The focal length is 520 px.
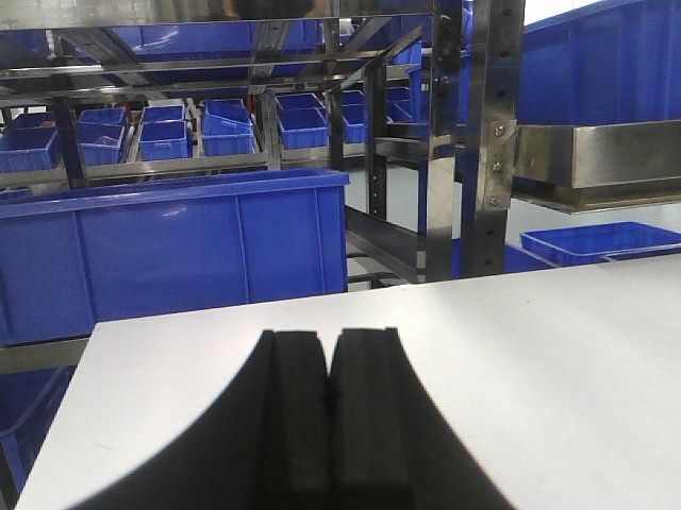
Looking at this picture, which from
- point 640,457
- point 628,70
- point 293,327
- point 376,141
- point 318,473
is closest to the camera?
point 318,473

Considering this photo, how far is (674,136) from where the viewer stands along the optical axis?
609mm

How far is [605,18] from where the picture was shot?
629 millimetres

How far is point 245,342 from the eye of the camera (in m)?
0.52

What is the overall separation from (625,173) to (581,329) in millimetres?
208

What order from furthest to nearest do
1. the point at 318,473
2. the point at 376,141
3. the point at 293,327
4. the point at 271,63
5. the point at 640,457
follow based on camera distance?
1. the point at 376,141
2. the point at 271,63
3. the point at 293,327
4. the point at 640,457
5. the point at 318,473

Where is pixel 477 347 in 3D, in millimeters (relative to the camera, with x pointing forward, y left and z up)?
(495, -140, -109)

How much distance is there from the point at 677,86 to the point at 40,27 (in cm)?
70.4

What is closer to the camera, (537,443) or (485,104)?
(537,443)

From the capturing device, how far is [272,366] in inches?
3.87

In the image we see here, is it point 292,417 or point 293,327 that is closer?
point 292,417

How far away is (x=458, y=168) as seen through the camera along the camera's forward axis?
0.74m

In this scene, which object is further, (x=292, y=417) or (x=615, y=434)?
(x=615, y=434)

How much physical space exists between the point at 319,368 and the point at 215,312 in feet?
1.65

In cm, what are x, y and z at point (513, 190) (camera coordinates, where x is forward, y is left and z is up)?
(74.2, -26.0, 5.9)

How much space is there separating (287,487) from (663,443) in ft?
1.32

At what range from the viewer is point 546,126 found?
25.47 inches

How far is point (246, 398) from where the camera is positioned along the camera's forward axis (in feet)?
0.28

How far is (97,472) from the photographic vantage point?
0.38 metres

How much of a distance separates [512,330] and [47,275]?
0.53 m

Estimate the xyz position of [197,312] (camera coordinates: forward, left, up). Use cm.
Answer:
(58.2, 14.4, -8.9)

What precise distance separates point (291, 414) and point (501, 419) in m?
0.36

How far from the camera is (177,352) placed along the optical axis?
0.51m
